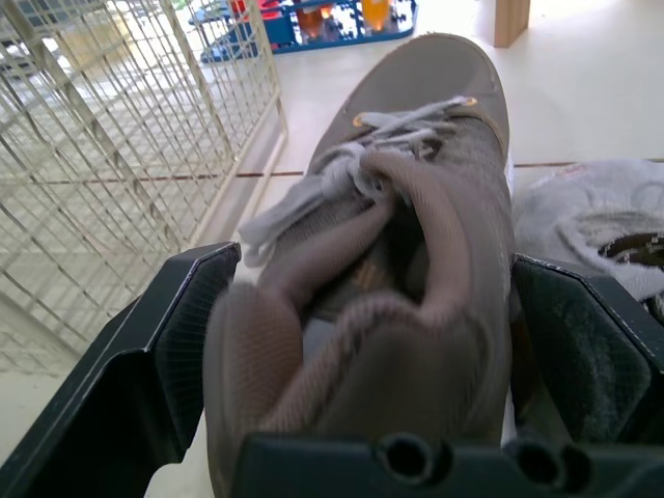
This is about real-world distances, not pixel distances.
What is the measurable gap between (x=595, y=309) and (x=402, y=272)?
34mm

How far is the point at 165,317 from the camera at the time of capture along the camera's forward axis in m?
0.064

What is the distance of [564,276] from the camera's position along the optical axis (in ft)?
0.256

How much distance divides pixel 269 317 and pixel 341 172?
45 millimetres

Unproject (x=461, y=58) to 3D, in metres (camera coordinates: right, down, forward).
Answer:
(0.048, -0.071, 0.150)

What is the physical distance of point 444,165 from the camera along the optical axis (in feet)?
0.332

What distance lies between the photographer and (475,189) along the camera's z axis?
0.092 m

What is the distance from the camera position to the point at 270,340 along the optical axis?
0.064 meters

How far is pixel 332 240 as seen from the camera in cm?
8.1

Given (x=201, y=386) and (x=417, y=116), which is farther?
(x=417, y=116)

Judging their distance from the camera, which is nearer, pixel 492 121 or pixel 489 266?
pixel 489 266

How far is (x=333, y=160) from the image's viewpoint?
11.0cm

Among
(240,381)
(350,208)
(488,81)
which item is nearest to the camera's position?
(240,381)

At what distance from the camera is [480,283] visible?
0.071 m

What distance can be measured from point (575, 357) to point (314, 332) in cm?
4.8

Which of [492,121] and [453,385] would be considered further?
[492,121]

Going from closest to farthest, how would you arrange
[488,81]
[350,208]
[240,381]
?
1. [240,381]
2. [350,208]
3. [488,81]

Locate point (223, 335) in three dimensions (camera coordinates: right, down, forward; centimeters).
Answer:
(-1.8, 1.4, 6.5)

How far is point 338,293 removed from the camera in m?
0.076

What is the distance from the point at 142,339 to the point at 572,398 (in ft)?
0.249

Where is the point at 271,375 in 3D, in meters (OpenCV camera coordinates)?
(-0.009, 0.019, 0.061)

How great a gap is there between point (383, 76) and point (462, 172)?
69mm
